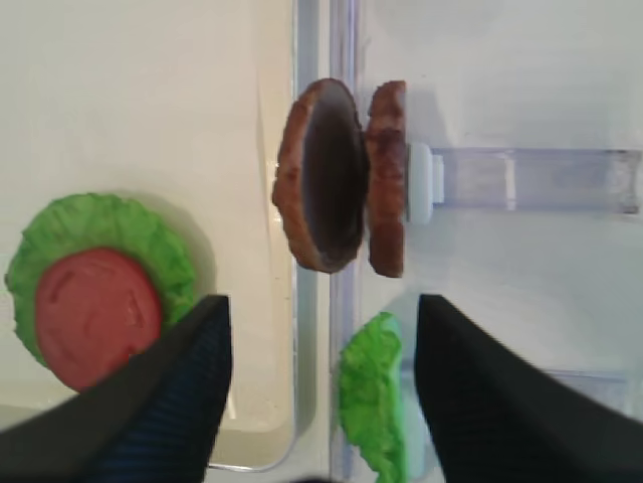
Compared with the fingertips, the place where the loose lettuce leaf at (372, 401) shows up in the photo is lower.
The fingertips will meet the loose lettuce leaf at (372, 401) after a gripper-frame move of 0.029 m right, 0.132 m down and 0.124 m forward.
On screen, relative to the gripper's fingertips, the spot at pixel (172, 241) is higher.
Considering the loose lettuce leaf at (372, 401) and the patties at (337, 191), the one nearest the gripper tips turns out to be the patties.
